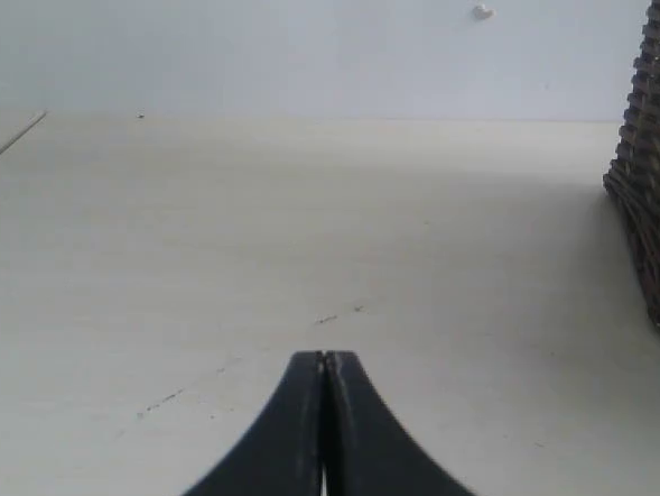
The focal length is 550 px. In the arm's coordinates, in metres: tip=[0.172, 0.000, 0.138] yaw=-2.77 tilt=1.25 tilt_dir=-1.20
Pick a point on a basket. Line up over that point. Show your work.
Basket: at (643, 180)
Where the gripper would land: below the picture
Gap right in the picture ~ 0.263 m
Gap up in the picture ~ 0.317 m
Picture right, in the arm's axes = (cos(yaw), sin(yaw)) = (cos(-2.77), sin(-2.77)) = (-0.932, -0.363)
Picture up, in the arm's axes = (-sin(yaw), cos(yaw)) = (0.363, -0.932)
Move = gap right * picture right + gap up * picture up = 0.263 * (-0.932, -0.363) + 0.317 * (0.363, -0.932) = (-0.130, -0.391) m
Target = tip + move = (0.172, 0.000) + (-0.130, -0.391) = (0.042, -0.391) m
Distance to move = sqrt((-0.130)**2 + (-0.391)**2) = 0.412 m
Lined up before moving (within 0.02 m)? 0.412 >= 0.02, so no
